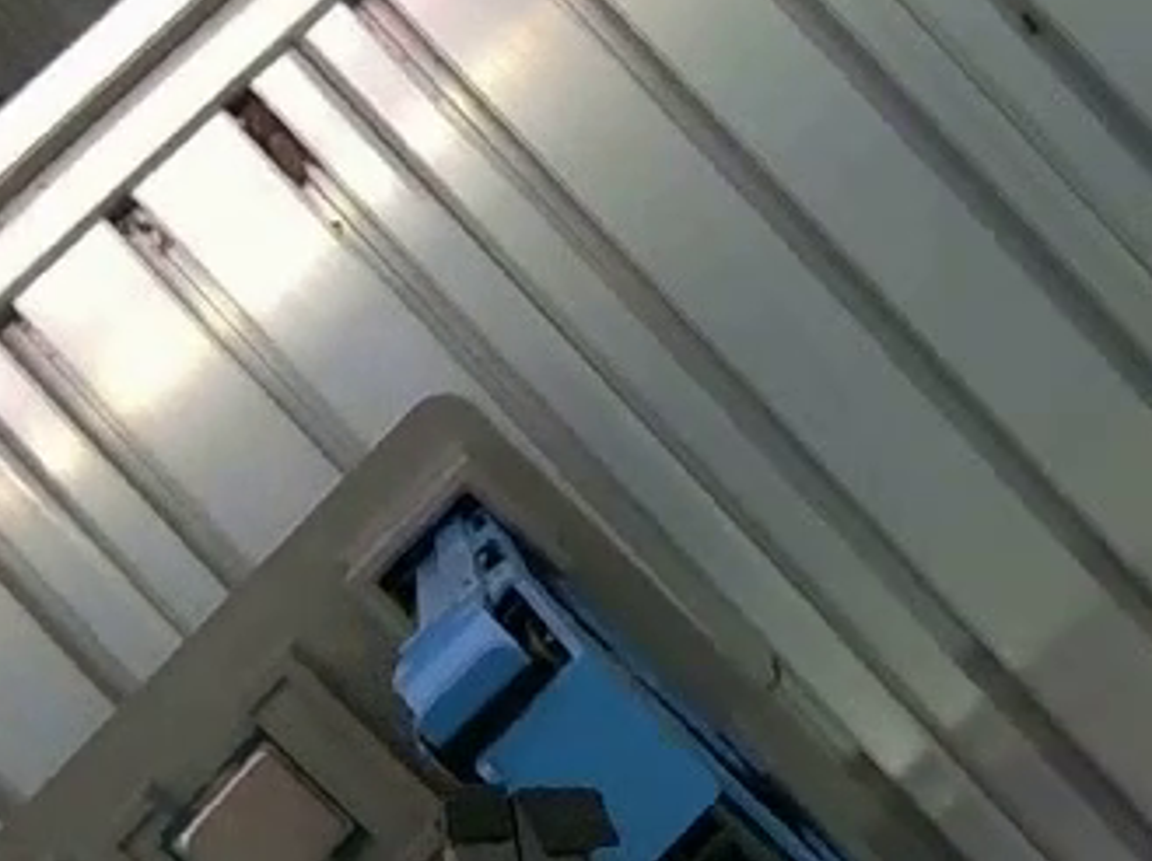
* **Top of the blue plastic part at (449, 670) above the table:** 16.5 cm
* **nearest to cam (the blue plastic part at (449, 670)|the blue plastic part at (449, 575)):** The blue plastic part at (449, 670)
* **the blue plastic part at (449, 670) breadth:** 1.6 cm
